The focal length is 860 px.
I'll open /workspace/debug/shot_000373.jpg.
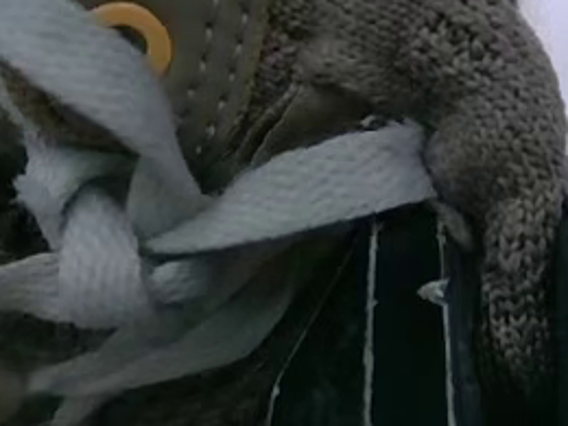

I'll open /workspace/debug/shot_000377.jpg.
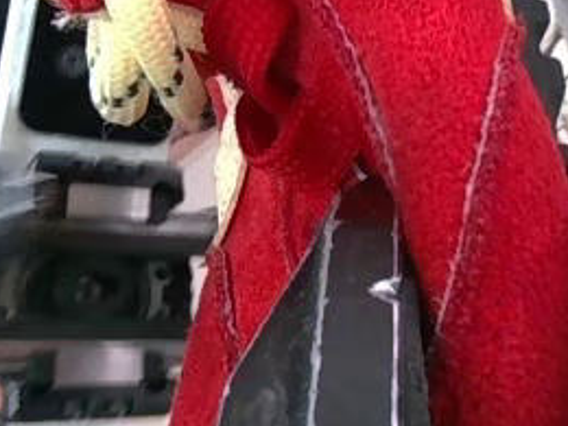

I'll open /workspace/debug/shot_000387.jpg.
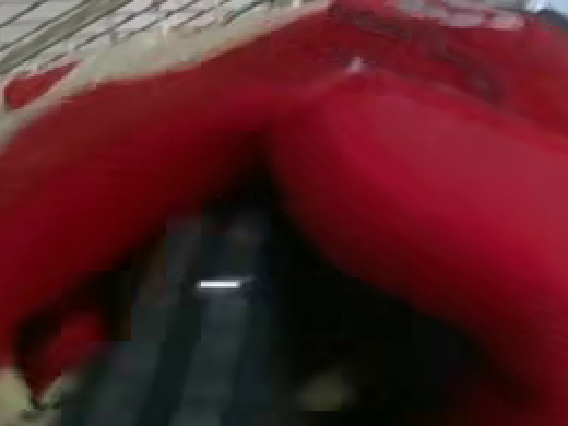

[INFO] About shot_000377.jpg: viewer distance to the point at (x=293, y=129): 3.7 inches.
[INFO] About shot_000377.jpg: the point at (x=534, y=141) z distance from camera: 2.9 inches.
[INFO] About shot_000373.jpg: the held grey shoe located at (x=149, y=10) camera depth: 3.2 inches.
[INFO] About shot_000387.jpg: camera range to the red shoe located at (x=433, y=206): 2.7 inches.
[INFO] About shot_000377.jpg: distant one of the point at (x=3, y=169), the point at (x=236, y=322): The point at (x=3, y=169).
